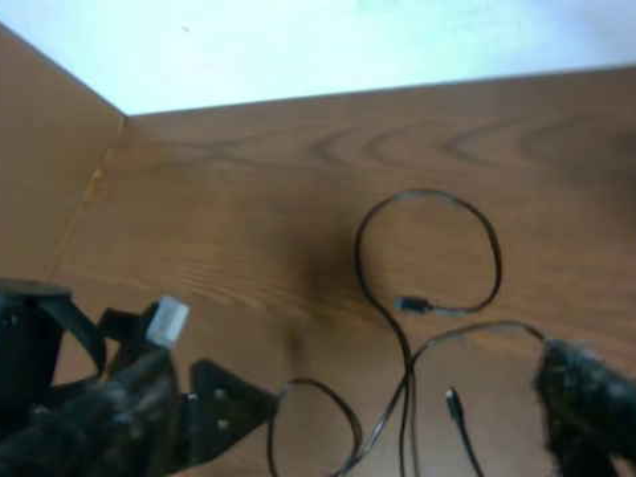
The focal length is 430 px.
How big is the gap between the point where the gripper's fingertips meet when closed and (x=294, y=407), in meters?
0.448

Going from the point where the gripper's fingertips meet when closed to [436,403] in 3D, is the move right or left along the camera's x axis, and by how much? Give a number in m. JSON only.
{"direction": "right", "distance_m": 0.117}

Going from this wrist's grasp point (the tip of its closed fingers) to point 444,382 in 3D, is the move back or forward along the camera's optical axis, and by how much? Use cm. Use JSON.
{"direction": "forward", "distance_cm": 34.7}

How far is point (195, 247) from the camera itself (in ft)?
2.275

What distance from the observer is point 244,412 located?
1.060 ft

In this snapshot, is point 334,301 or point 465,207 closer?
point 465,207

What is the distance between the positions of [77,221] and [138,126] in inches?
8.92

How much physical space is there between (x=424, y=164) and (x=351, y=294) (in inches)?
7.59

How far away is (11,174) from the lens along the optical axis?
78.2cm

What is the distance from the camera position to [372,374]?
1.578 feet

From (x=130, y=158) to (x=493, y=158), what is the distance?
2.281 ft

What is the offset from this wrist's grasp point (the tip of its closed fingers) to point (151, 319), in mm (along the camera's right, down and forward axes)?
(-132, 28, 241)

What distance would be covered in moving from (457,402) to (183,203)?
0.539 meters

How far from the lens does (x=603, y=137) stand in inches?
18.01

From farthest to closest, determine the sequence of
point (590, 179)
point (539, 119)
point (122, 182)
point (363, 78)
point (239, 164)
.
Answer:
point (122, 182), point (239, 164), point (363, 78), point (539, 119), point (590, 179)

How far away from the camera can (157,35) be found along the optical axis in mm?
669

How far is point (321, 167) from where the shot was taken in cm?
63.3

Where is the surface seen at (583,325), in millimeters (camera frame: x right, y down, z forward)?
(259, 84, 399)

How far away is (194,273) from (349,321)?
0.276 meters

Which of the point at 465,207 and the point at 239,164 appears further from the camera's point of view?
the point at 239,164

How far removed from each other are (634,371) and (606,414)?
15.48 inches

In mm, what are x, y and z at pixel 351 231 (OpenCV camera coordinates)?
(46, -10, 567)

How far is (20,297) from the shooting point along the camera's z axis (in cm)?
24.9

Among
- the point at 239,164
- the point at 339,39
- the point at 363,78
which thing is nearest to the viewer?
the point at 339,39

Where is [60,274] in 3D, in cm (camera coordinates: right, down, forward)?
(-48.0, 6.8, 83.5)

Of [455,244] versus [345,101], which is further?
[345,101]

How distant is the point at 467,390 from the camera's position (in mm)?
428
